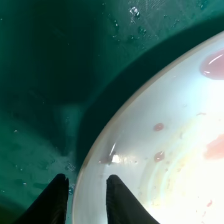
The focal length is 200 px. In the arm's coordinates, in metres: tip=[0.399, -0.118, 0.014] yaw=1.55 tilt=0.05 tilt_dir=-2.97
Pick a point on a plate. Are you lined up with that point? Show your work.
Plate: pixel (198, 137)
Spot straight below the gripper: (86, 168)
Gap right in the picture ≈ 0.056 m
Gap up in the picture ≈ 0.018 m
Picture right, in the arm's axes = (cos(yaw), sin(yaw)) = (cos(1.55), sin(1.55)) = (0.021, 1.000)
Picture up, in the arm's axes = (-sin(yaw), cos(yaw)) = (-1.000, 0.021)
Move = gap right × picture right + gap up × picture up = 0.056 × (0.021, 1.000) + 0.018 × (-1.000, 0.021) = (-0.017, 0.056) m
New position = tip + move = (0.399, -0.118) + (-0.017, 0.056) = (0.382, -0.062) m
Distance to move = √((-0.017)² + 0.056²) = 0.059 m
Lined up (within 0.02 m)? 0.059 ≥ 0.02, so no
